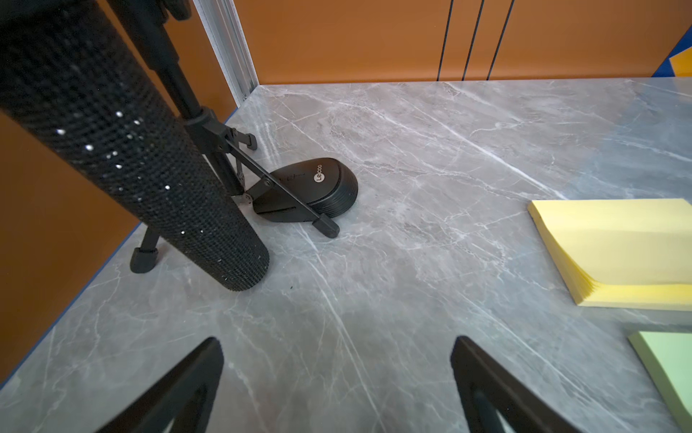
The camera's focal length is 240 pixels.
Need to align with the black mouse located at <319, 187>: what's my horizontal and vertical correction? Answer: I'd say 16 mm to the left and 14 mm up.
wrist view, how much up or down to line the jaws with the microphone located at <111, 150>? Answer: You need 68 mm up.
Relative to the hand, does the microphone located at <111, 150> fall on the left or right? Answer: That's left.
